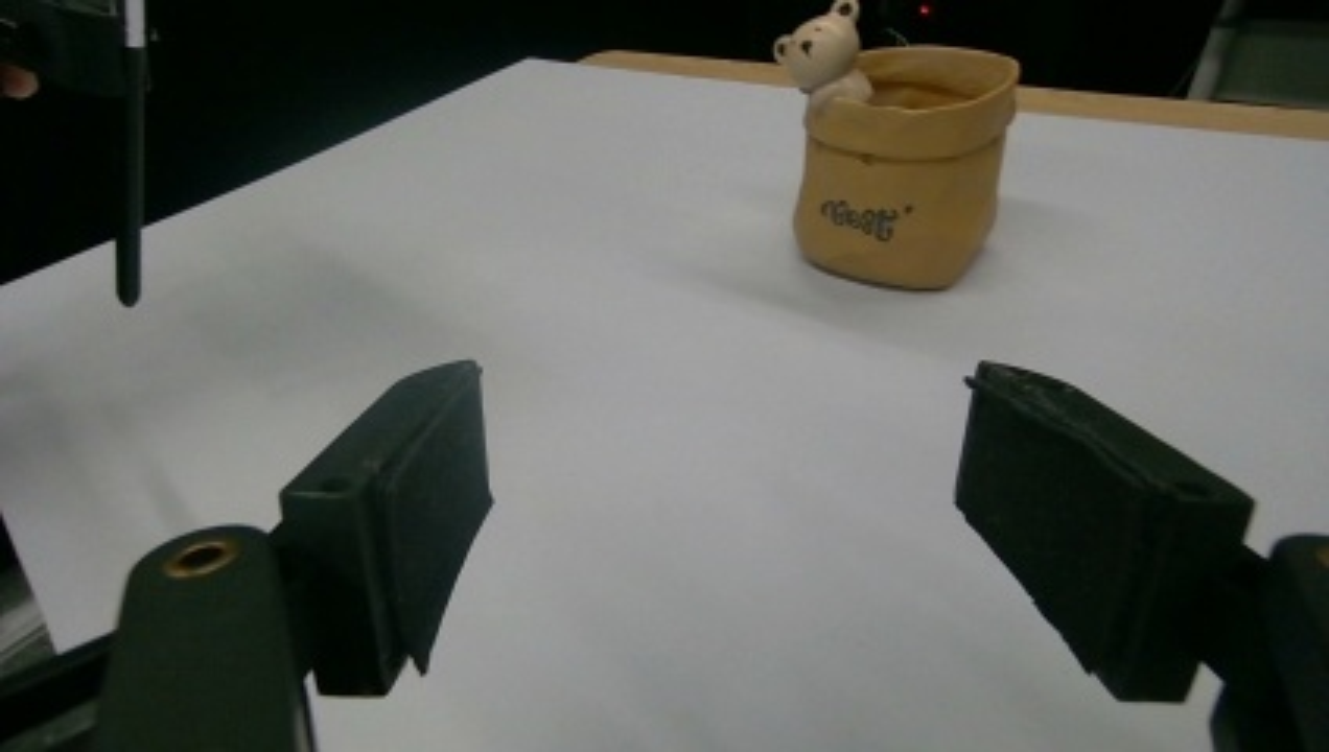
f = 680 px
[request] Is the 5 cm finger gap wide enough to fit the tan bear pot seen at column 901, row 158?
[reply] no
[request] What camera-frame translation would place the small pale bear seen at column 813, row 51 exactly where the tan bear pot seen at column 901, row 158 is (left/right, up/down, forward/back)? I need it in cm.
[reply] 3.2 cm right / 3.8 cm down / 0.2 cm forward
